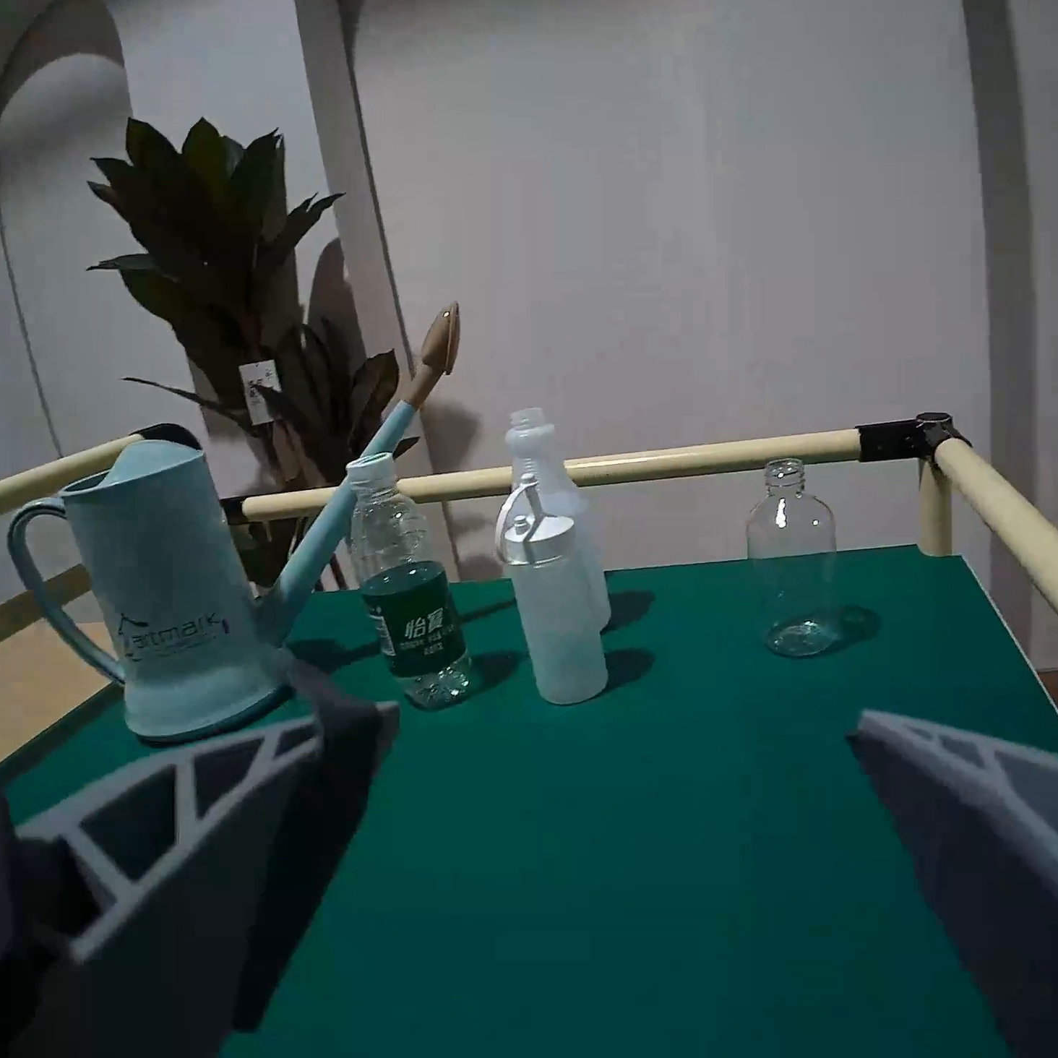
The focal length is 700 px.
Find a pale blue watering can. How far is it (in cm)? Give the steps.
Position in the image: (195, 662)
Edge pixels: (8, 546), (292, 625)
Apparent span = √((292 - 8)² + (625 - 546)²) = 295 px
Real span ≈ 23.1 cm
Depth = focal length · real span / apparent span = 700 · 23.1 / 295 = 54.8 cm
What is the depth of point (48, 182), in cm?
173.9
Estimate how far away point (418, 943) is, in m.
0.312
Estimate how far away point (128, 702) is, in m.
0.521
